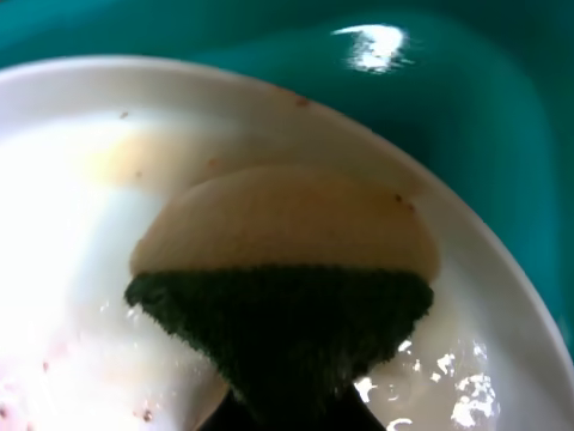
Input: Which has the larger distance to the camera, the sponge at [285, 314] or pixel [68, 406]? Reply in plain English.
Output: Of the sponge at [285, 314] and pixel [68, 406], the one farther from the camera is pixel [68, 406].
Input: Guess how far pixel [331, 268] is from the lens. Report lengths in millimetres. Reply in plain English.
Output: The depth of pixel [331, 268] is 68mm.
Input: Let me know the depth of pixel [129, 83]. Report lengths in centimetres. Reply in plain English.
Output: Measured from the camera, pixel [129, 83] is 7.6cm away.
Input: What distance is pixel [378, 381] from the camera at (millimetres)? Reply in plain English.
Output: The estimated depth of pixel [378, 381] from the camera is 85mm.
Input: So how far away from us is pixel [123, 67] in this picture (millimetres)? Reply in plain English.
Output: Along the camera's viewing axis, pixel [123, 67] is 75mm out.
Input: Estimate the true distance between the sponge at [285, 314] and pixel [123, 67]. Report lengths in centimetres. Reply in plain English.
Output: The Euclidean distance from the sponge at [285, 314] to pixel [123, 67] measures 5.5cm.
